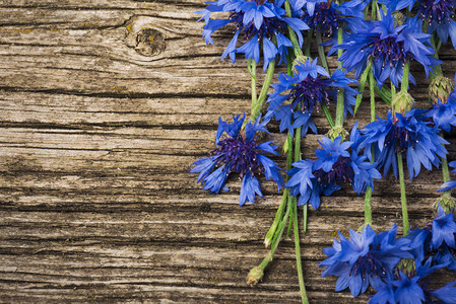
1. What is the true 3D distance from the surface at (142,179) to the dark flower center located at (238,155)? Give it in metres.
0.056
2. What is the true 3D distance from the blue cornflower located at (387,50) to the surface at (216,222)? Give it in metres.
0.115
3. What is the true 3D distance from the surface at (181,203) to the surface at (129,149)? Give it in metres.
0.039
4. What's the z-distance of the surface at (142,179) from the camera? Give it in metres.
0.306
